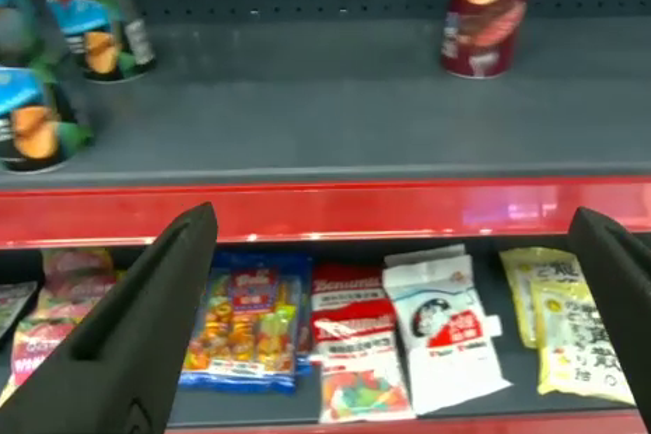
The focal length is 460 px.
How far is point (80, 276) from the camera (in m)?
0.731
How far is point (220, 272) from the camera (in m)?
0.715
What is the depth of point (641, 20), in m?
0.516
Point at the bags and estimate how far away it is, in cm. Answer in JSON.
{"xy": [335, 347], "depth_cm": 63.2}
